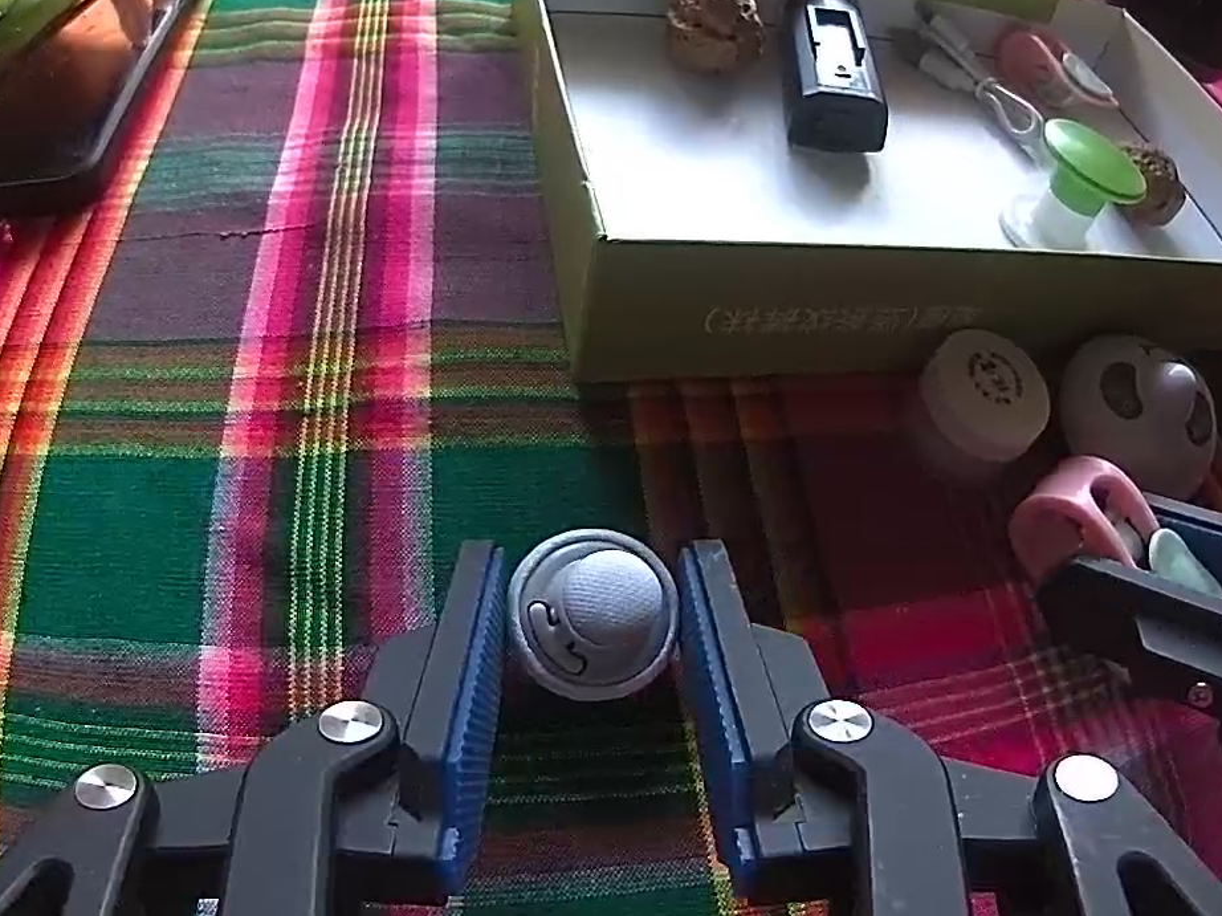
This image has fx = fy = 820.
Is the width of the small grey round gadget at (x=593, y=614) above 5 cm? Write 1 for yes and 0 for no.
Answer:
0
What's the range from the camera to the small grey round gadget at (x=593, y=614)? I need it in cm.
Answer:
Roughly 9.8 cm from the viewpoint.
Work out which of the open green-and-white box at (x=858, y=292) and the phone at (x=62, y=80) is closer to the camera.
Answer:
The open green-and-white box is closer.
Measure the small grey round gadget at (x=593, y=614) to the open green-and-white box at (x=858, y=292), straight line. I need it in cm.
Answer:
Roughly 7.7 cm.
